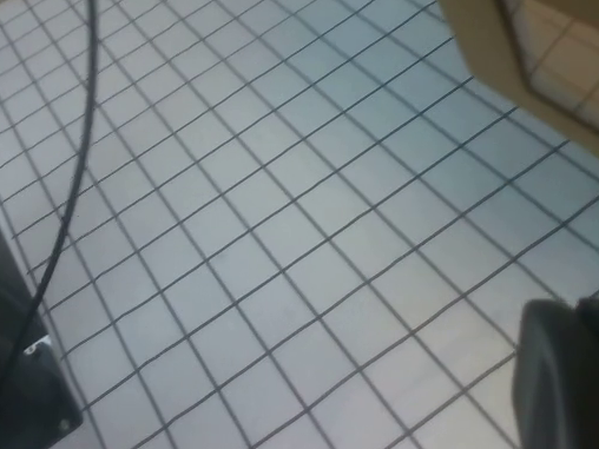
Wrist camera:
Prompt: How far from pixel <15, 184> is pixel <206, 5> in millimeters? Leave out the unit.
Response: 263

Prompt: Of the two, pixel <206, 5> and pixel <122, 176>, which one is farther back?
Response: pixel <206, 5>

Prompt: If you measured straight from pixel <232, 426> to pixel <224, 187> with a ruler, what would you get in millimeters? Leave out the unit.
Response: 199

Prompt: which is nearer, pixel <441, 21> or pixel <232, 426>
Response: pixel <232, 426>

Prompt: How distant is pixel <441, 21> from pixel <215, 117> in millimeters? Leave out the unit.
Response: 210

Prompt: Let me know the depth of pixel <15, 184>. [millimeters] Leave out the unit.
Response: 644

